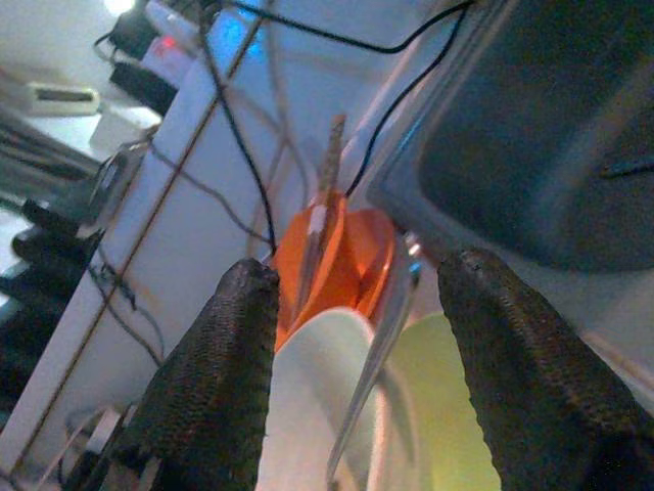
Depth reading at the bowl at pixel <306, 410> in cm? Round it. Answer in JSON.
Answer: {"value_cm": 23}
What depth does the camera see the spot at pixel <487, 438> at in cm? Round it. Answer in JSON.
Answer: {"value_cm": 8}
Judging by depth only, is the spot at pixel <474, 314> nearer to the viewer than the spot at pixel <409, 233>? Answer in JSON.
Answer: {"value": true}
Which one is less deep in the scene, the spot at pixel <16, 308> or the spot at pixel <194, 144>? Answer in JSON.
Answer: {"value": "spot at pixel <194, 144>"}
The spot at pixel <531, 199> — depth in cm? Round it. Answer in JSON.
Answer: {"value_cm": 42}
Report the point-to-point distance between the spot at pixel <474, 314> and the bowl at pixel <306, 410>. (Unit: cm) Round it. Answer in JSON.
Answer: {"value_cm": 17}
